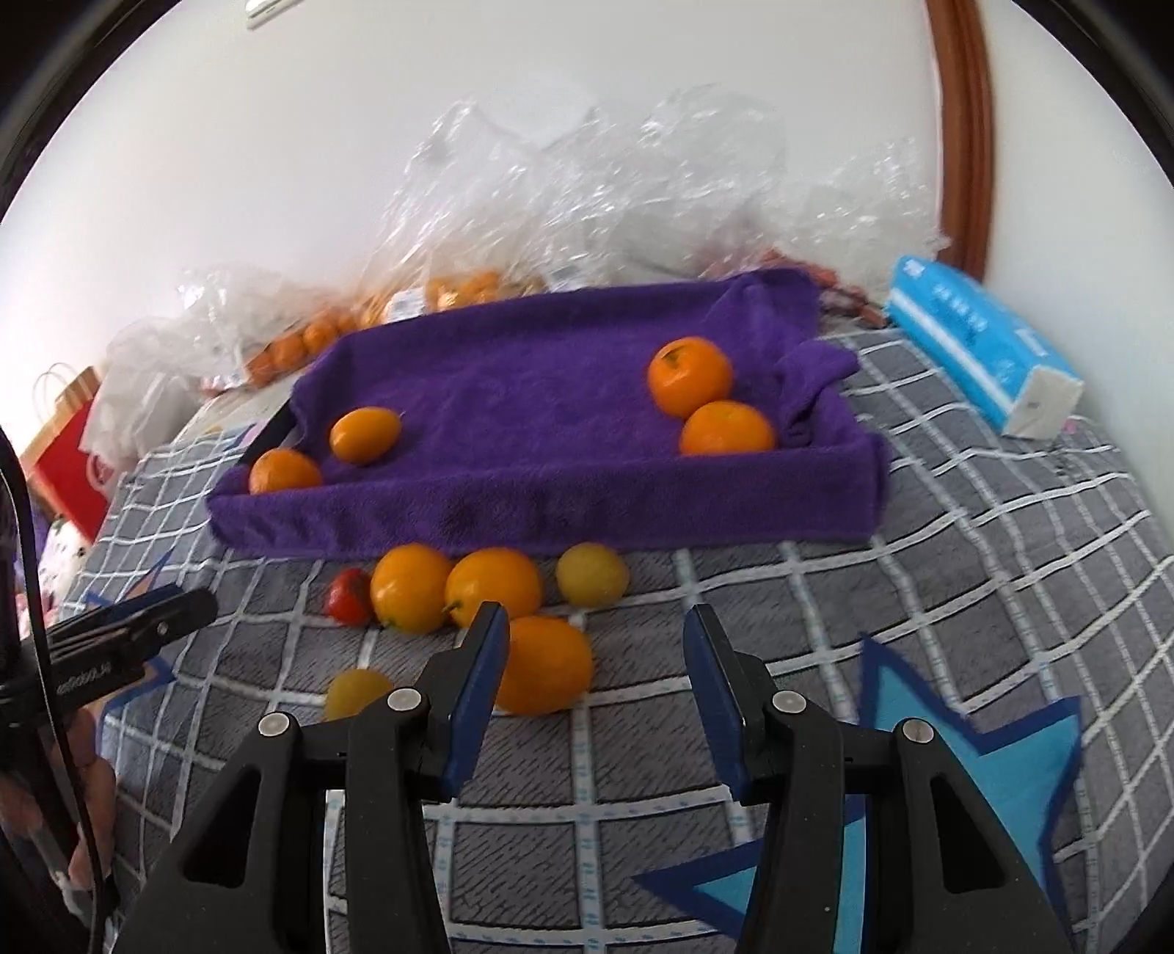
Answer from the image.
If the yellow fruit at (591, 573) drifted to the left in the image and the small red tomato at (348, 595) didn't move, would the two get closer horizontally?
=> Yes
Sliding the camera sideways to centre the small red tomato at (348, 595), which way should it move, right or left?
=> Left
